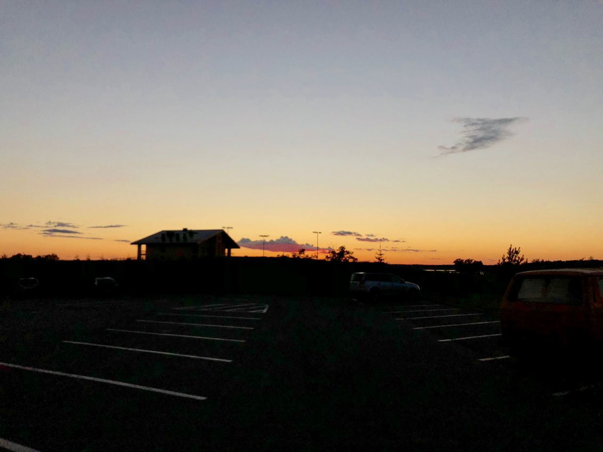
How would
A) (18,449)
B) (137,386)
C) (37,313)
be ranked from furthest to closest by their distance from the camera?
1. (37,313)
2. (137,386)
3. (18,449)

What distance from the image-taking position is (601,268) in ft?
26.6

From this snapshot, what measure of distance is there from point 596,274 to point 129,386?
7.32 m

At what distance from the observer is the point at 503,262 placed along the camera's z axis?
43.9 metres

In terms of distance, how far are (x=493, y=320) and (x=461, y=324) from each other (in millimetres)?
1877

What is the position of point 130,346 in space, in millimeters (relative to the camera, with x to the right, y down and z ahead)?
(-3797, 2687, 10469)

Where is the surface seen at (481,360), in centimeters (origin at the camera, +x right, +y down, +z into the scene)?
(348, 261, 912)

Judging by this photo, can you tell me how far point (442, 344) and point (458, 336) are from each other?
5.77 feet

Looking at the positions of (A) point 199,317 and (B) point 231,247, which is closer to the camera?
(A) point 199,317

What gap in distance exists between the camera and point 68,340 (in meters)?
11.3

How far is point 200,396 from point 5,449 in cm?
233

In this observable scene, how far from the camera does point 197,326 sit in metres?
14.6

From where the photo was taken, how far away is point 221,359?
894cm

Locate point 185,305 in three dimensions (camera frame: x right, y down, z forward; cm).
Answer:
(-577, 396, 2348)

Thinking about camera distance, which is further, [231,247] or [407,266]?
[231,247]

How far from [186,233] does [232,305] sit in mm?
41544

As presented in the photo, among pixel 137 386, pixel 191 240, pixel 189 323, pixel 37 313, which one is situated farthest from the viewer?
pixel 191 240

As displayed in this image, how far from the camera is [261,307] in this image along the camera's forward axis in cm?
2233

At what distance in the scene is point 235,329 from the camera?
45.2ft

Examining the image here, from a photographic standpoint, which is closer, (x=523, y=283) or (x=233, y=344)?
(x=523, y=283)

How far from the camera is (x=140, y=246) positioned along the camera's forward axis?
213 feet

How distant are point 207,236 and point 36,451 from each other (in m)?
58.4

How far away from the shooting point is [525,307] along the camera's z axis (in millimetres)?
8094
